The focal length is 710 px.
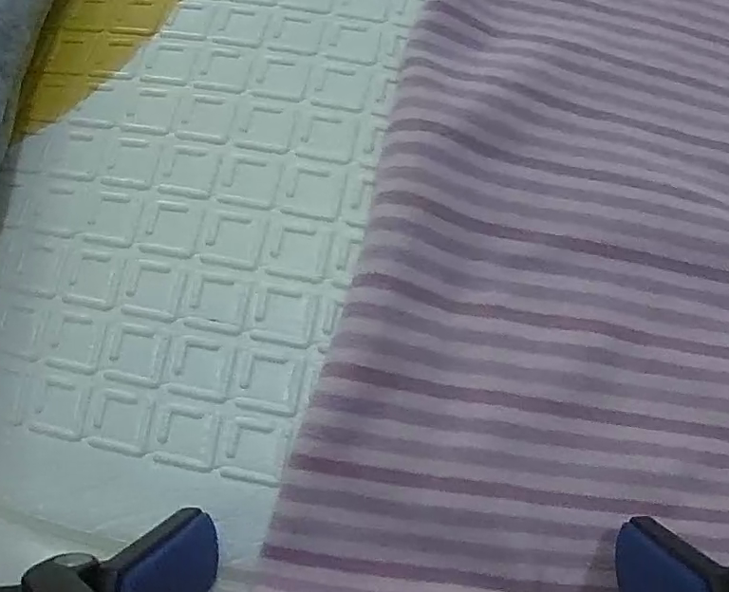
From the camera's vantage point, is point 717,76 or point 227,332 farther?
point 717,76

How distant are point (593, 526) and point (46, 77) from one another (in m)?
0.20

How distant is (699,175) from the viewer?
0.19 meters

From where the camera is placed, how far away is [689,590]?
3.92 inches

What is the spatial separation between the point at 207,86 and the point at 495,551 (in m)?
0.15

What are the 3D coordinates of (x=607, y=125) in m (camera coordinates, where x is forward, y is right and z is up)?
(0.191, 0.069, 0.050)

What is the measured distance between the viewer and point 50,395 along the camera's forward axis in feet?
0.54

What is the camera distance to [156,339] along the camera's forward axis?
171 mm

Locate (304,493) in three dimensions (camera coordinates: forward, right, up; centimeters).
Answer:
(15.4, -1.4, -4.4)

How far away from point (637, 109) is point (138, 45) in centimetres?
15.0

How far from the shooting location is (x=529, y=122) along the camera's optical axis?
189 millimetres

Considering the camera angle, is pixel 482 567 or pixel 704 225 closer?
pixel 482 567

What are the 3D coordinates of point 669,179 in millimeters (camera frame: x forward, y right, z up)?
(185, 85, 34)

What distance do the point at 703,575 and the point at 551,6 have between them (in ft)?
0.57

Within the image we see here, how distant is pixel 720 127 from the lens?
7.65 inches

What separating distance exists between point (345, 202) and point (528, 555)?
9.9cm

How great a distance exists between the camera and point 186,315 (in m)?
0.17

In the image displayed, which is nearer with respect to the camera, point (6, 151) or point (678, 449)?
point (678, 449)

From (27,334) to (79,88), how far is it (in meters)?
0.07

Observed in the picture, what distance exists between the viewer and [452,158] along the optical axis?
0.592 feet

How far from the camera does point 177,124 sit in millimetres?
190
